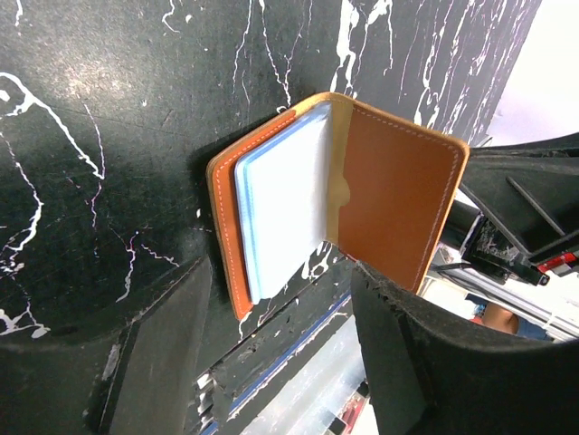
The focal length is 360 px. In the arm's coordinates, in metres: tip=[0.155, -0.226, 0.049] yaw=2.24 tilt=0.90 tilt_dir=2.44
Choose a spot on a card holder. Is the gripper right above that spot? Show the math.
Card holder: pixel (394, 172)
Spot straight below the gripper: (233, 237)
Gap right in the picture ≈ 0.070 m
Gap up in the picture ≈ 0.017 m
Picture right, in the arm's axes = (cos(yaw), sin(yaw)) = (cos(2.24), sin(2.24)) = (-0.620, 0.784)
Picture up, in the arm's axes = (-sin(yaw), cos(yaw)) = (-0.784, -0.620)
Move = gap right · picture right + gap up · picture up = 0.070 · (-0.620, 0.784) + 0.017 · (-0.784, -0.620) = (-0.057, 0.044) m
Target = tip + move = (0.155, -0.226) + (-0.057, 0.044) = (0.098, -0.182) m
Distance to move = √((-0.057)² + 0.044²) = 0.072 m
Lined up (within 0.02 m)? 0.072 ≥ 0.02, so no
